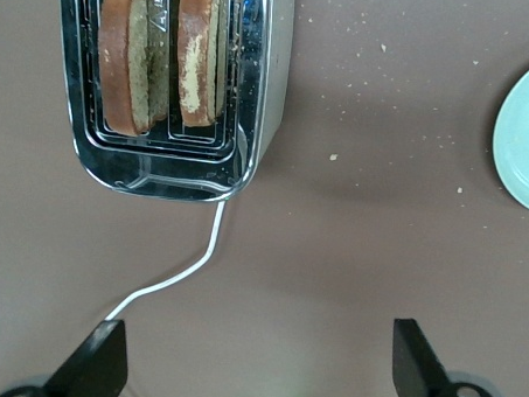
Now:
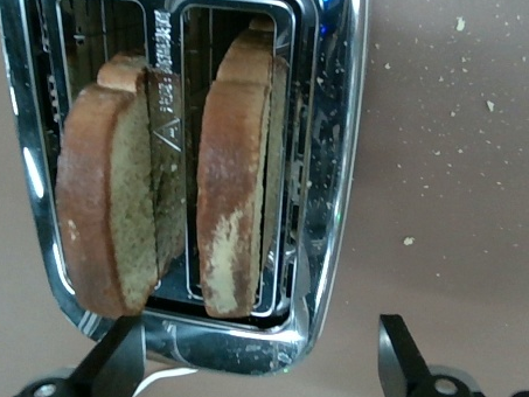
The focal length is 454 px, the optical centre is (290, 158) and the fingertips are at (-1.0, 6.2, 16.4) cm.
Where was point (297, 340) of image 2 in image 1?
[240, 164]
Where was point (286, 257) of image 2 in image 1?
[231, 108]
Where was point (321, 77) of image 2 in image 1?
out of view
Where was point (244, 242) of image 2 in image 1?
[203, 54]
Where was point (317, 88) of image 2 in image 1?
out of view
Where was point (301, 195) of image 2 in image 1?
[239, 57]
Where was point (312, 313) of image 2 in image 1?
[249, 144]
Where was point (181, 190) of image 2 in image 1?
[165, 60]
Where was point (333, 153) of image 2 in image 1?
[256, 28]
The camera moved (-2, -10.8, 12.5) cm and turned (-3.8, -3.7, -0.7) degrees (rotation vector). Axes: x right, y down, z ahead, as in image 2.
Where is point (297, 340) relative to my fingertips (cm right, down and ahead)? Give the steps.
Same point in image 1: (240, 164)
Lens distortion: small
Corrected for the turn = (240, 164) rotated by (3.8, 3.7, 0.7) degrees = (270, 133)
Disparity in y = 133 - 340 = -207 px
Pixels from centre = 133 - 158 = -25 px
Depth = (focal length * move down - pixels from centre * move ahead) / disparity = (454 * (-10.8) - (-25) * 12.5) / (-207) = (-4903.2 - (-312.5)) / (-207) = -4590.7 / (-207) = 22.2 cm
Right of the camera = (x - centre x) * depth / focal length = (297 - 290) * 22.2 / 454 = 0.3 cm
Down from the camera = (y - centre y) * depth / focal length = (340 - 158) * 22.2 / 454 = 8.9 cm
Offset = (right, down, depth) - fingertips = (0.3, 8.9, 22.2) - (-1.0, 6.2, 16.4) = (1.3, 2.7, 5.8) cm
Between the fingers? no
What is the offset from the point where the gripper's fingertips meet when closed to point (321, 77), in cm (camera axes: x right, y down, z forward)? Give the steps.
Same point in image 1: out of view, so can't triangulate
Estimated depth ~ 16.9 cm
Right of the camera = (x - centre x) * depth / focal length = (321 - 290) * 16.9 / 454 = 1.2 cm
Down from the camera = (y - centre y) * depth / focal length = (77 - 158) * 16.9 / 454 = -3.0 cm
Offset = (right, down, depth) - fingertips = (1.2, -3.0, 16.9) - (-1.0, 6.2, 16.4) = (2.2, -9.2, 0.5) cm
Between the fingers? no
